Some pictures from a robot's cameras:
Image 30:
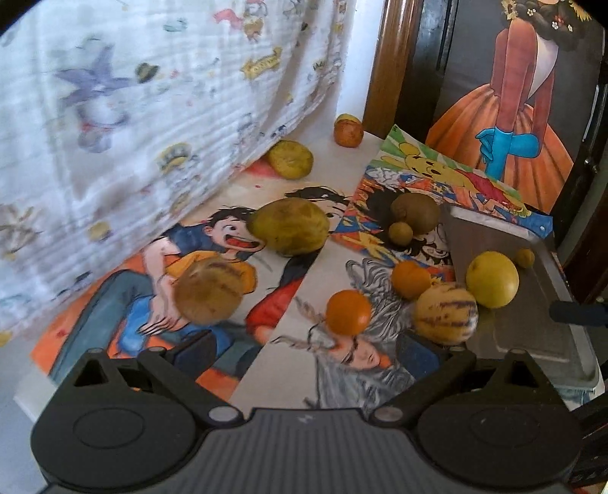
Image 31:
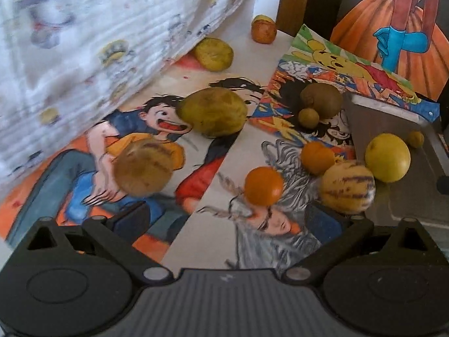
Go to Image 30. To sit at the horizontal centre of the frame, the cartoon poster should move left.
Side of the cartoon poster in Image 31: right.
